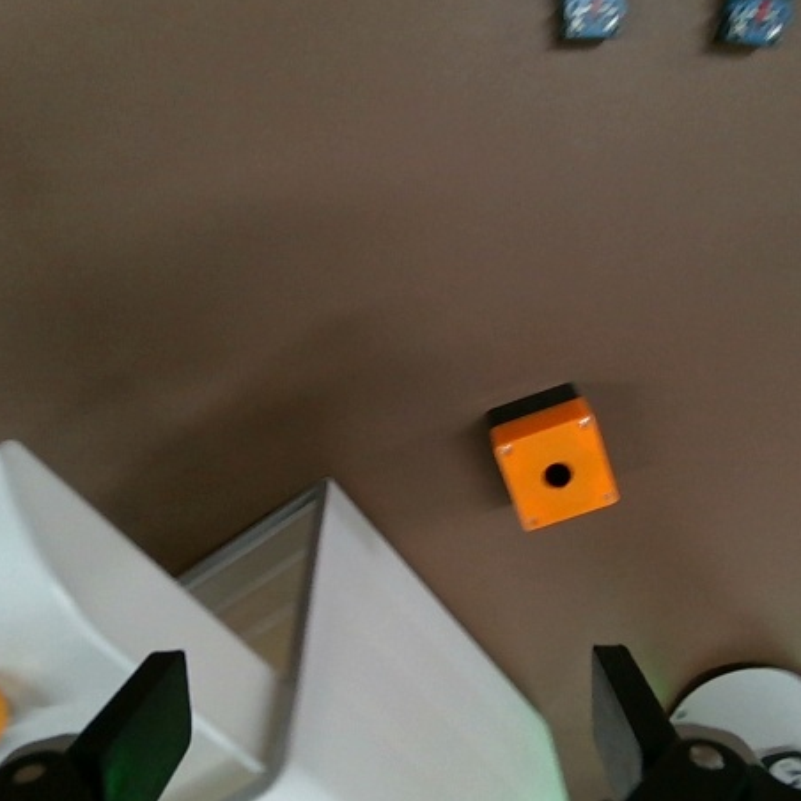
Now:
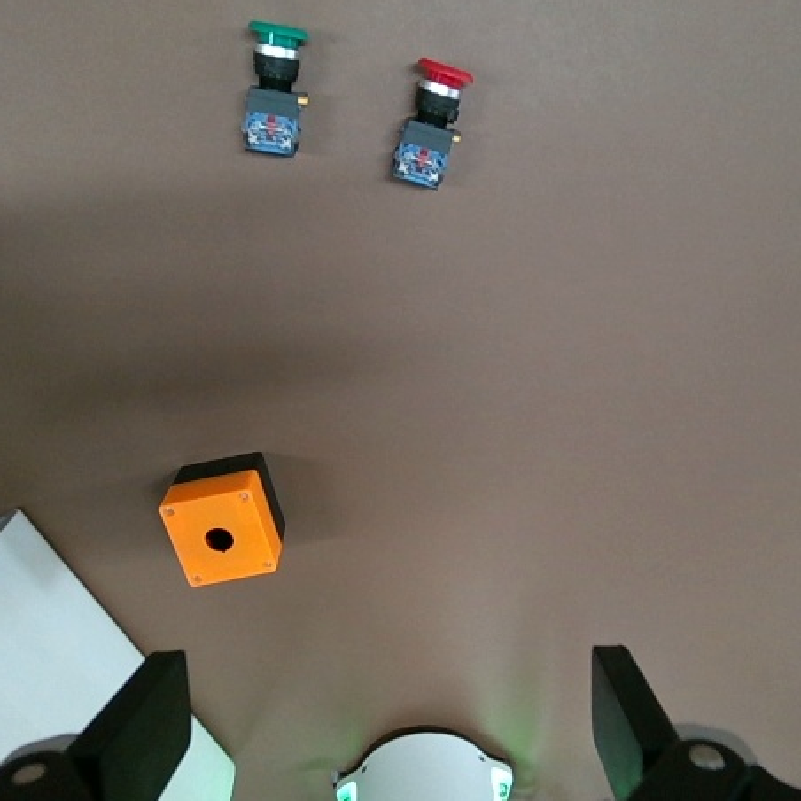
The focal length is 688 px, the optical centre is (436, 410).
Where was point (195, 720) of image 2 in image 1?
[508, 679]
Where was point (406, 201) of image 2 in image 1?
[739, 69]
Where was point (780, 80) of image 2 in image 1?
out of view
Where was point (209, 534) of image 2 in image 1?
[547, 471]
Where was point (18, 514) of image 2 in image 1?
[331, 484]
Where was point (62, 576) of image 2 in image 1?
[379, 541]
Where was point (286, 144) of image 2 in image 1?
[611, 25]
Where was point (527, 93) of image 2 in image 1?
out of view
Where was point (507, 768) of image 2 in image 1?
out of view
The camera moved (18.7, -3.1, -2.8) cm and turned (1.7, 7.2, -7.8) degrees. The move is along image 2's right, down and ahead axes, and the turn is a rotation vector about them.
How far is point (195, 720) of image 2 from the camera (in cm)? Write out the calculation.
In image 1: (508, 679)
Lens distortion: small
With the camera's turn undone = (508, 679) rotated by (-1.7, -7.2, 7.8) degrees = (383, 704)
Shift in x = 383 - 195 = 188 px
Pixels from centre = 383 - 436 = -53 px
Depth = (focal length · move right - pixels from centre · move ahead) / shift = (688 · 18.7 - (-53) · (-2.8)) / 188 = (12865.6 - 148.4) / 188 = 12717.2 / 188 = 67.6 cm
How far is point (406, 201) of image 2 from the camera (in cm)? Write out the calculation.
In image 1: (739, 69)
Lens distortion: small
With the camera's turn undone = (739, 69) rotated by (-1.7, -7.2, 7.8) degrees = (676, 145)
Shift in x = 676 - 406 = 270 px
Pixels from centre = 676 - 436 = 240 px
Depth = (focal length · move right - pixels from centre · move ahead) / shift = (688 · 18.7 - 240 · (-2.8)) / 270 = (12865.6 - (-672)) / 270 = 13537.6 / 270 = 50.1 cm
